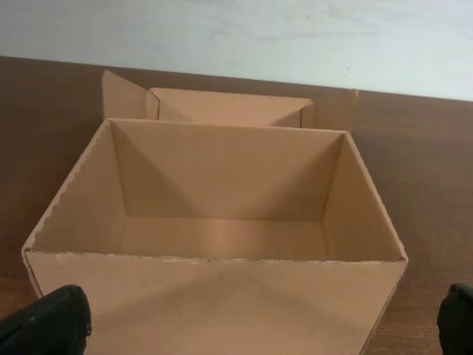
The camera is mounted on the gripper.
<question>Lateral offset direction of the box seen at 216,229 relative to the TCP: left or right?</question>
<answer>For the box seen at 216,229, it's left.</answer>
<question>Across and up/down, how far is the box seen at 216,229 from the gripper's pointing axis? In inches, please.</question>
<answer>Move 1.9 in left and 4.7 in down.</answer>
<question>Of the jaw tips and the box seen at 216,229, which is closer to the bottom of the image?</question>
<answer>The jaw tips are nearer the bottom of the image than the box seen at 216,229.</answer>
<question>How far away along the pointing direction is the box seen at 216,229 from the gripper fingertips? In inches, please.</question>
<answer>8.0 in more.</answer>
